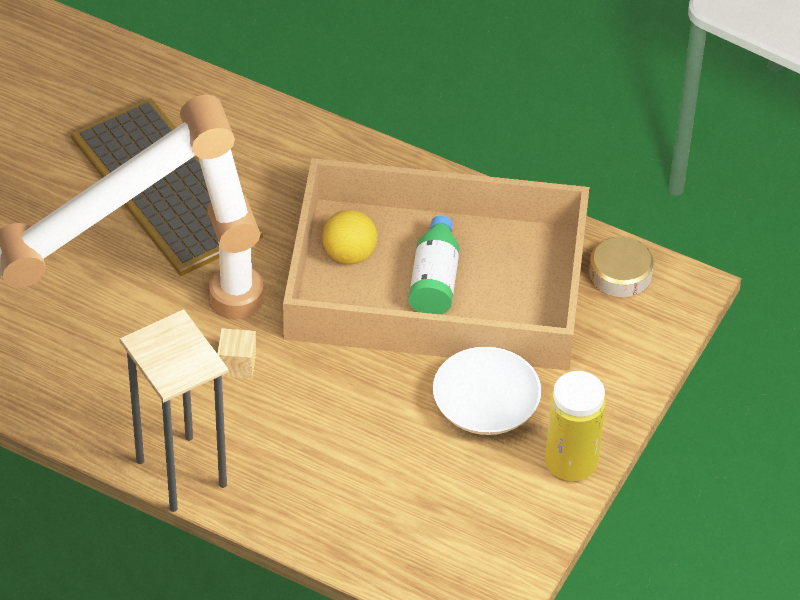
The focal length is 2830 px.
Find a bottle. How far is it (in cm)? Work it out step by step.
Position in the image: (435, 268)
Opposite edges: (414, 261), (456, 268)
Apparent size = √((456 − 414)² + (268 − 261)²) = 43 px
Physical size ≈ 5.7 cm
Depth = focal length × physical size / apparent size = 2830 × 5.7 / 43 = 375.1 cm
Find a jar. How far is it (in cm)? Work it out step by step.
Position in the image: (575, 426)
Opposite edges: (548, 422), (601, 429)
Apparent size = √((601 − 548)² + (429 − 422)²) = 53 px
Physical size ≈ 6.7 cm
Depth = focal length × physical size / apparent size = 2830 × 6.7 / 53 = 357.8 cm
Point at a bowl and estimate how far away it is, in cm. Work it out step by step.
Position in the image: (487, 390)
Opposite edges: (433, 391), (540, 391)
Apparent size = 540 − 433 = 107 px
Physical size ≈ 13.9 cm
Depth = focal length × physical size / apparent size = 2830 × 13.9 / 107 = 367.6 cm
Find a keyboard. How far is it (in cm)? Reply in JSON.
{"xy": [166, 200], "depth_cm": 388.1}
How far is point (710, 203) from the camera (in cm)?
513.5
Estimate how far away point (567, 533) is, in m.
3.558
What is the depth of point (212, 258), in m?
3.827
